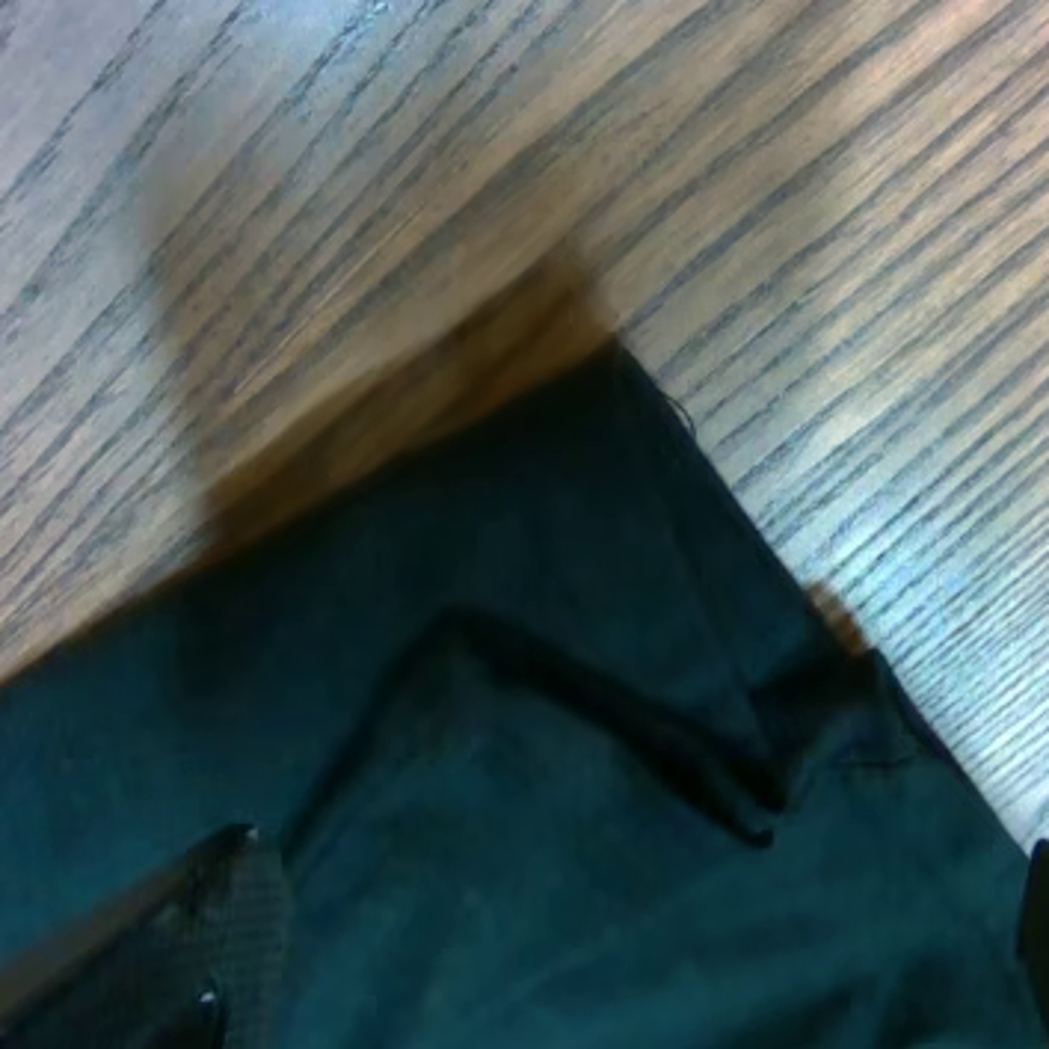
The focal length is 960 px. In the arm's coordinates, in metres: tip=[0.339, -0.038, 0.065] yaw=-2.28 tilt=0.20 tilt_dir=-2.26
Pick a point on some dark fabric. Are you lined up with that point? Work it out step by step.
Dark fabric: pixel (650, 854)
Going straight down, the gripper lands at: (570, 575)
Error right in the image ≈ 0.012 m
Error up in the image ≈ -0.057 m
Image right, in the arm's axes = (cos(yaw), sin(yaw)) = (cos(-2.28), sin(-2.28)) = (-0.651, -0.759)
Image up, in the arm's axes = (-sin(yaw), cos(yaw)) = (0.759, -0.651)
Move = error right × image right + error up × image up = 0.012 × (-0.651, -0.759) + (-0.057) × (0.759, -0.651) = (-0.051, 0.028) m
Goal = tip + move = (0.339, -0.038) + (-0.051, 0.028) = (0.288, -0.010) m
Distance to move = √((-0.051)² + 0.028²) = 0.058 m
Lined up (within 0.02 m)? 0.058 ≥ 0.02, so no
